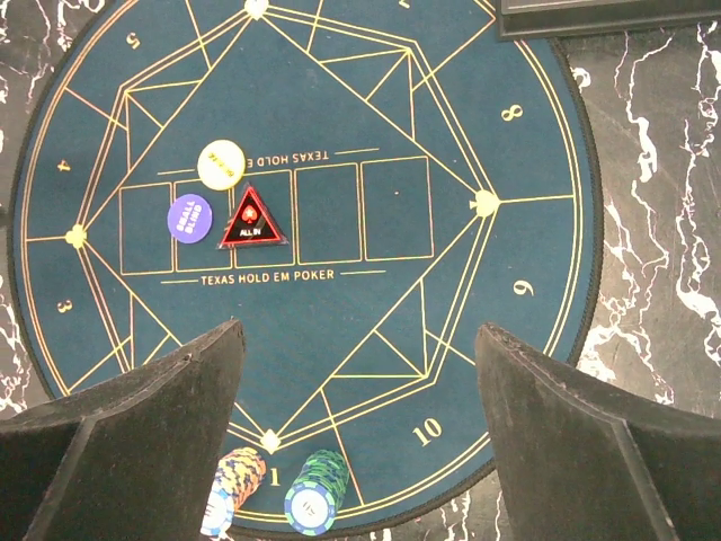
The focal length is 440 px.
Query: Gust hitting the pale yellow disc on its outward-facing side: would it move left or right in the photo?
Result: Right.
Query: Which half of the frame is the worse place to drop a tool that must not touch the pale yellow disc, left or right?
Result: Left.
